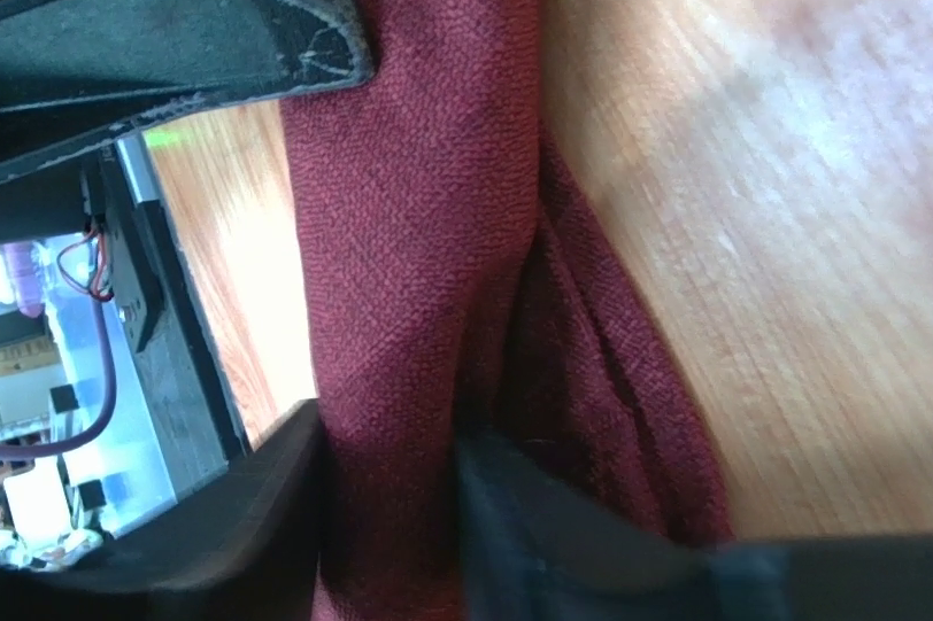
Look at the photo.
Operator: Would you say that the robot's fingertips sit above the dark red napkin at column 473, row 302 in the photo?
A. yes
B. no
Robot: B
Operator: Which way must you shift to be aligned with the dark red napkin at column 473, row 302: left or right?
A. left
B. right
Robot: B
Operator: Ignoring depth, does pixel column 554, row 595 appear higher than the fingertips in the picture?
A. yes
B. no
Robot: B
